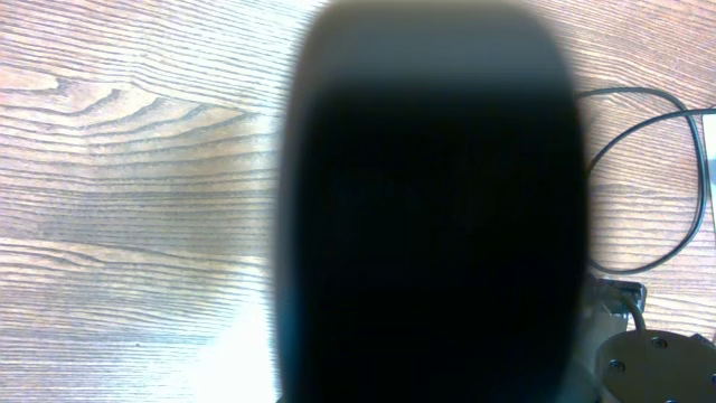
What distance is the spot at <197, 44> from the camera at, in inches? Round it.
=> about 11 inches
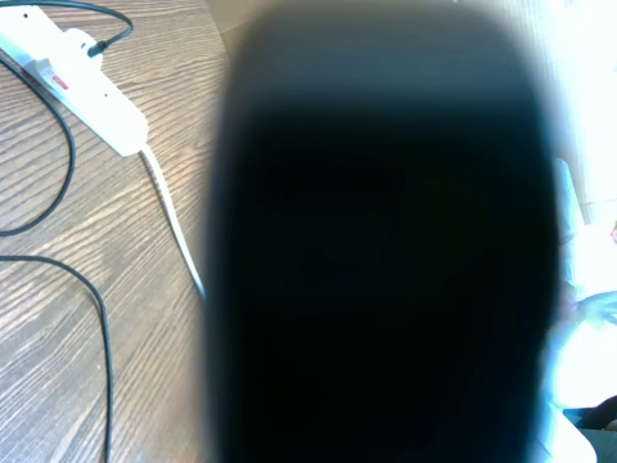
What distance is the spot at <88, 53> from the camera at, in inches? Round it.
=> about 17 inches
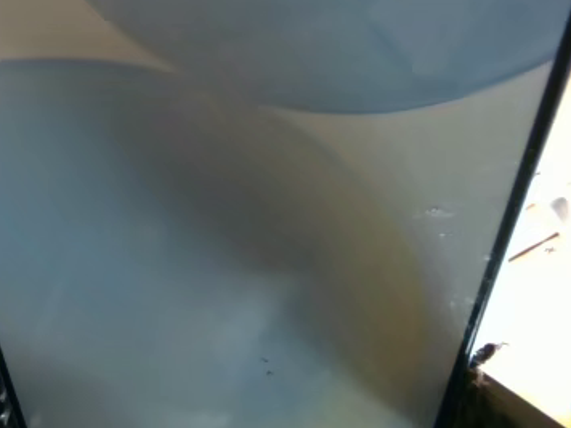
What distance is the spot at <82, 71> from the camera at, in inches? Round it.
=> about 2 inches
